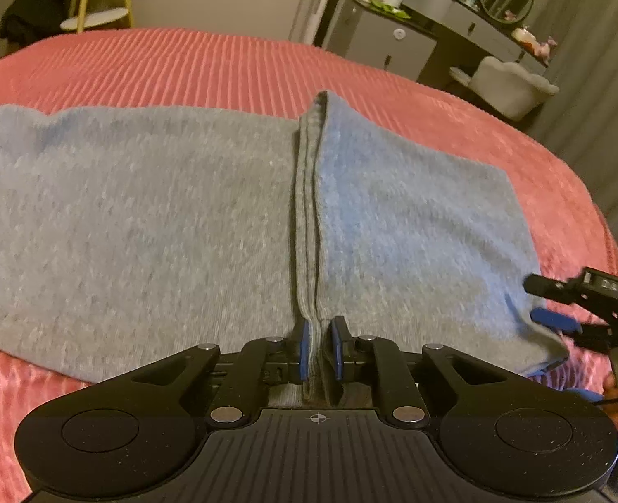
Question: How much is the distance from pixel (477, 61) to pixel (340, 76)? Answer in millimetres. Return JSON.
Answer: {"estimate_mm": 1352}

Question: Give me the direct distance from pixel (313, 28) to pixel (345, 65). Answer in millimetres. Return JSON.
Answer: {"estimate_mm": 1066}

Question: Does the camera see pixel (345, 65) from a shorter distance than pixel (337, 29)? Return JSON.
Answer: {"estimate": true}

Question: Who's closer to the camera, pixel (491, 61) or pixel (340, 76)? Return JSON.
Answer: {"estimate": "pixel (340, 76)"}

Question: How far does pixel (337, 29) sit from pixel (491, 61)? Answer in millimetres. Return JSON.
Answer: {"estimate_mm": 761}

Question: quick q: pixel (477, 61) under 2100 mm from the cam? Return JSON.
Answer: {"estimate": true}

